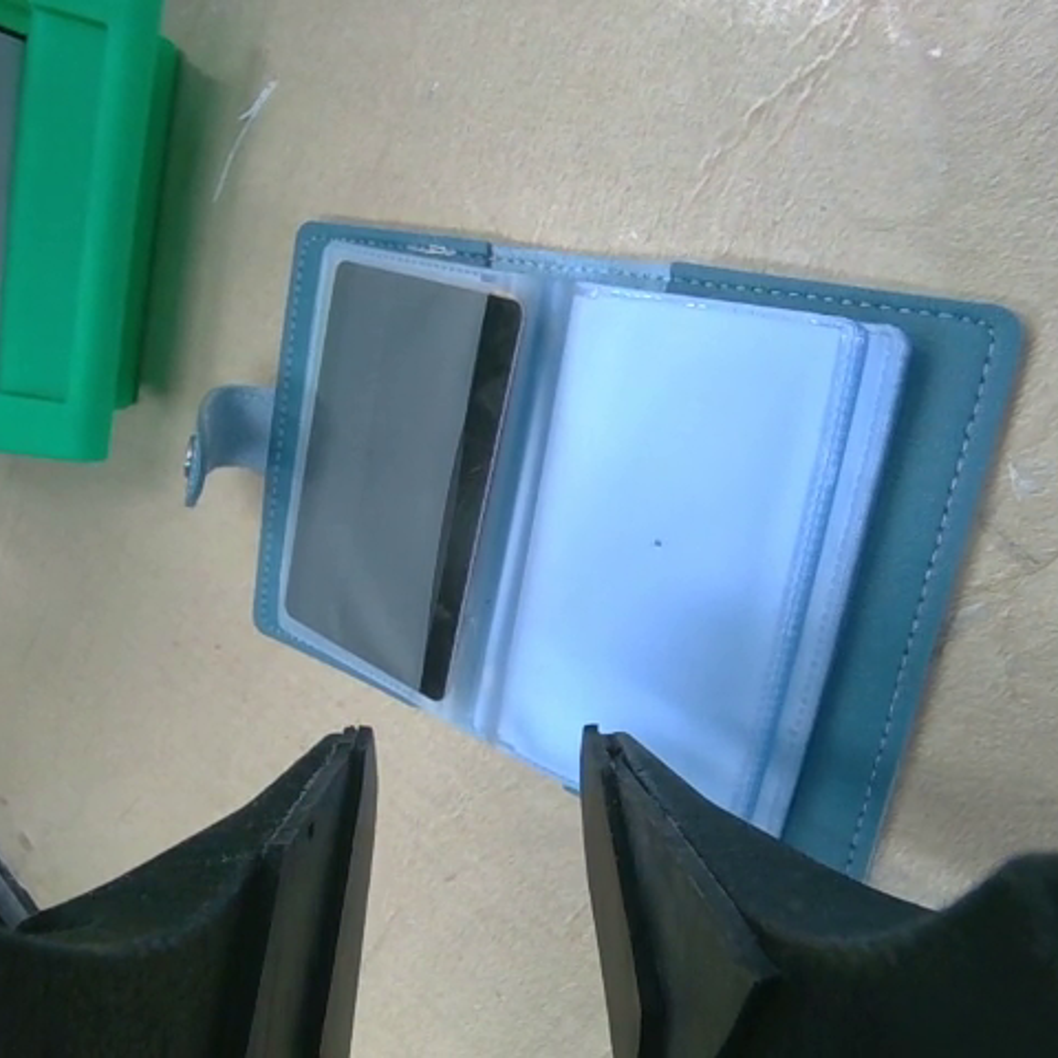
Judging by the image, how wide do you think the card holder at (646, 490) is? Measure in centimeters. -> roughly 9.9 centimeters
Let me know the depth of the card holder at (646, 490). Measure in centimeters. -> That's 17.2 centimeters.
